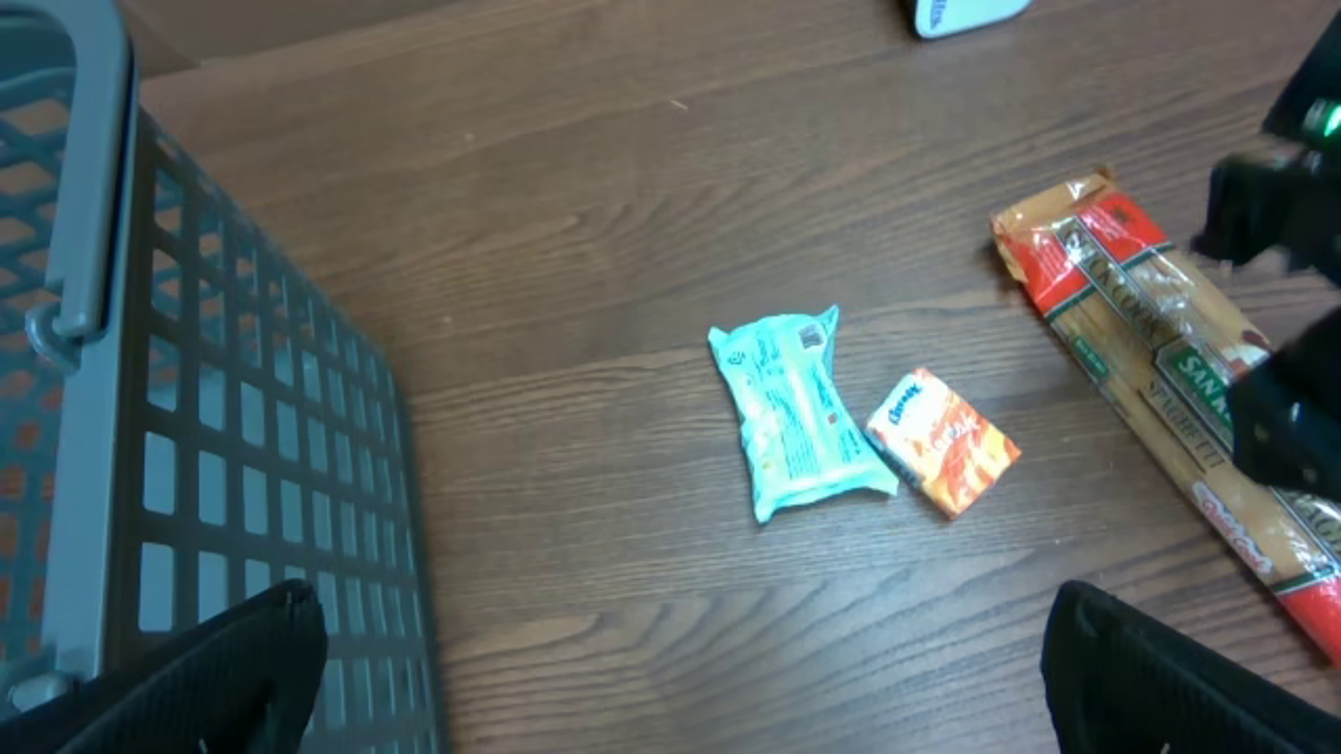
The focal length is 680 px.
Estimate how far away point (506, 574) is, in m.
0.42
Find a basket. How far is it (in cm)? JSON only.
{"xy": [206, 474], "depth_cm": 23.4}
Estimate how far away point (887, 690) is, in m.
0.37
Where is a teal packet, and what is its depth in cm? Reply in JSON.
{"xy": [811, 457], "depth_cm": 39.2}
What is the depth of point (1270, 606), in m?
0.35
